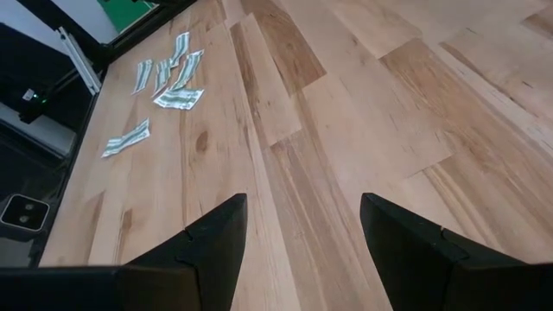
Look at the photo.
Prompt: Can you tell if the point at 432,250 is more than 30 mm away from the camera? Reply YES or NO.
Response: YES

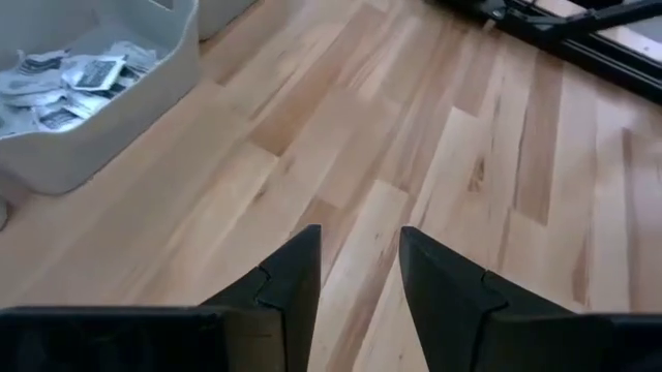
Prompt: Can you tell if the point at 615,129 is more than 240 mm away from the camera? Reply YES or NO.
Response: YES

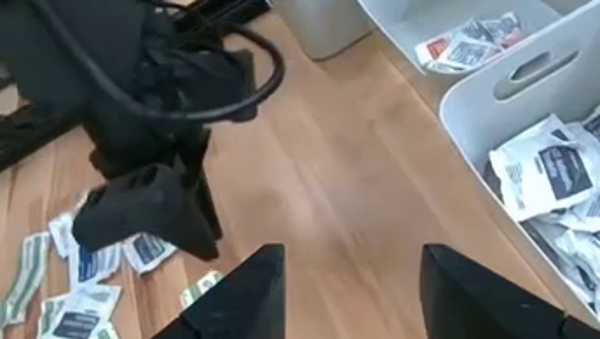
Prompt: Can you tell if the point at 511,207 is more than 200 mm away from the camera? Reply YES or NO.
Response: YES

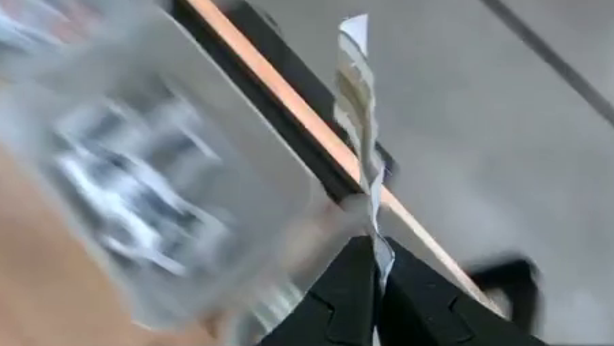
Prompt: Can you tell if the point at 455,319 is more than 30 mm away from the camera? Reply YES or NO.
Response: YES

